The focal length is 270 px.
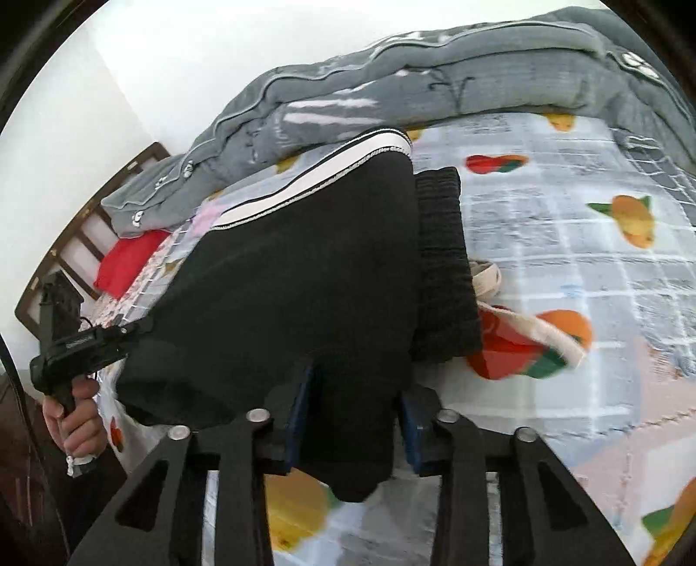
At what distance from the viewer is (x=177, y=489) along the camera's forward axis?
4.2cm

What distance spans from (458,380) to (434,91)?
369 mm

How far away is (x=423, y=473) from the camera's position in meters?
0.062

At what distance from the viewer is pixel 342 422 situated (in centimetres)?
9.5

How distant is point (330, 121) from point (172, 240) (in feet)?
1.893

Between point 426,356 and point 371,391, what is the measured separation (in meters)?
0.037

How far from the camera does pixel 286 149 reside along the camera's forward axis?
0.457m

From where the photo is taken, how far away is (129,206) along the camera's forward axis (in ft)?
2.100

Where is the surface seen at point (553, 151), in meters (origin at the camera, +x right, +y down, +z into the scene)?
(0.253, -0.183, 0.230)

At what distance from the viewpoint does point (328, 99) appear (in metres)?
0.354

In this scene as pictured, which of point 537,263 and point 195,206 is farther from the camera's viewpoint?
point 195,206

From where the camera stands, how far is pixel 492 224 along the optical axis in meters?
0.200

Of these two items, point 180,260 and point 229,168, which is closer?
point 180,260

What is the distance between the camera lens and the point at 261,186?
479 mm

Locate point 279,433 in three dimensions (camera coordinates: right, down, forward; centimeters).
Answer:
(-2.1, 3.9, 6.9)

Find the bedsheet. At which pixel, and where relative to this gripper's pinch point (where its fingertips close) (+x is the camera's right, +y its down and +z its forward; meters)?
(565, 243), offset (0.158, -0.076, 0.023)

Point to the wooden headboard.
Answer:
(87,217)

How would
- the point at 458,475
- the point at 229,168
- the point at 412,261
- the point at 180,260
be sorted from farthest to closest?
1. the point at 229,168
2. the point at 180,260
3. the point at 412,261
4. the point at 458,475

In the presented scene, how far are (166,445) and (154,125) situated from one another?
1383mm
